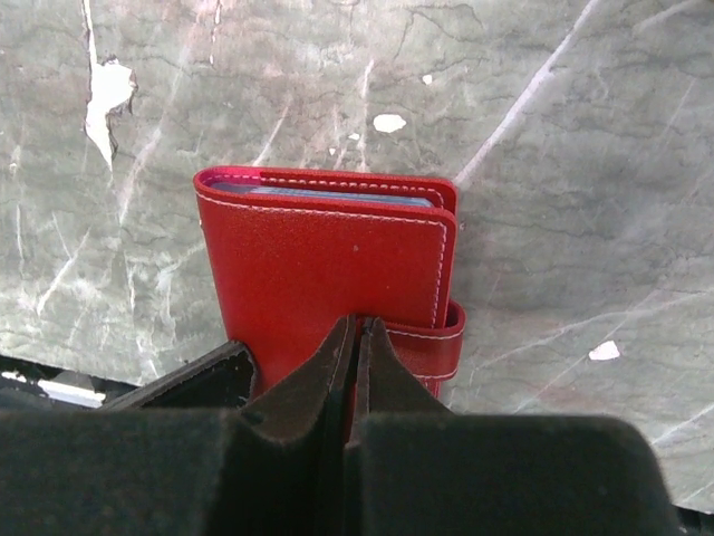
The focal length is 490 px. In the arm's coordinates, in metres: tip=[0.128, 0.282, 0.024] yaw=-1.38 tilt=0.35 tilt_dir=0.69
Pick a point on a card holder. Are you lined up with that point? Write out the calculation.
Card holder: at (320, 257)
Going straight down, the gripper lands at: (370, 292)
Error right in the picture ≈ -0.011 m
Error up in the picture ≈ 0.022 m
Picture right, in the arm's axes = (cos(yaw), sin(yaw)) = (cos(-1.38), sin(-1.38)) = (0.190, -0.982)
Picture up, in the arm's axes = (-sin(yaw), cos(yaw)) = (0.982, 0.190)
Move = error right * picture right + error up * picture up = -0.011 * (0.190, -0.982) + 0.022 * (0.982, 0.190) = (0.020, 0.015) m
Goal = tip + move = (0.128, 0.282) + (0.020, 0.015) = (0.148, 0.297) m
Distance to move = sqrt(0.020^2 + 0.015^2) = 0.025 m
Lined up (within 0.02 m)? 0.025 >= 0.02, so no
